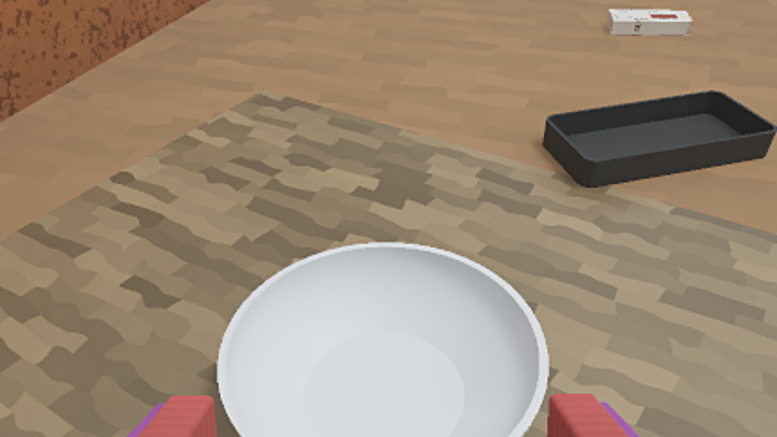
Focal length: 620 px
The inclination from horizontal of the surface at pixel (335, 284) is 52 deg.
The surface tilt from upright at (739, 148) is 0 deg.
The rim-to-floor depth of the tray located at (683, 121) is 0.7 inches.
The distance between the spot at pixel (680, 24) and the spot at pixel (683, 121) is 7.6 inches.
